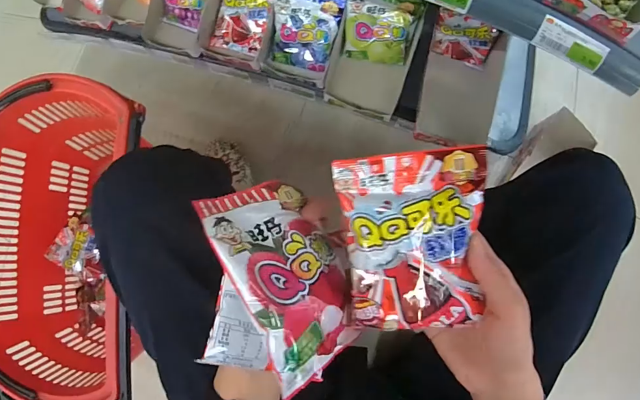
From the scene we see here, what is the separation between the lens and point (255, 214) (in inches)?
10.98

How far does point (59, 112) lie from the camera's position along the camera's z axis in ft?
1.715

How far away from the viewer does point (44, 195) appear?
23.41 inches

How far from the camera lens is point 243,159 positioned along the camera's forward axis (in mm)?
750

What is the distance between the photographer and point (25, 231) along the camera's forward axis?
21.75 inches

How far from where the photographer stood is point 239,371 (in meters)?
0.323

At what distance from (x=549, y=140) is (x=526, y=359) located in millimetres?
541

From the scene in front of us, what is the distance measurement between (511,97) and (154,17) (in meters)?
0.619

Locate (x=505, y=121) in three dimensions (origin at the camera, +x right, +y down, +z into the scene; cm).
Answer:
(30.3, -12.1, 59.0)

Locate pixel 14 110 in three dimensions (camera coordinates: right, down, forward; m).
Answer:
(-0.477, -0.139, 0.486)

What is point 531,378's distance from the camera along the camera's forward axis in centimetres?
24.9

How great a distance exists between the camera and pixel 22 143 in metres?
0.528

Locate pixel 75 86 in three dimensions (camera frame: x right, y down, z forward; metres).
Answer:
(-0.323, -0.151, 0.447)

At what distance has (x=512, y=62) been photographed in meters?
0.591

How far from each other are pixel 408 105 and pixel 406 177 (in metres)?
0.341

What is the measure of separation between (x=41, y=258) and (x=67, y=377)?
0.759 feet

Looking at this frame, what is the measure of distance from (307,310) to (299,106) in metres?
0.598

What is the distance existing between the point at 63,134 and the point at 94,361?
15.94 inches
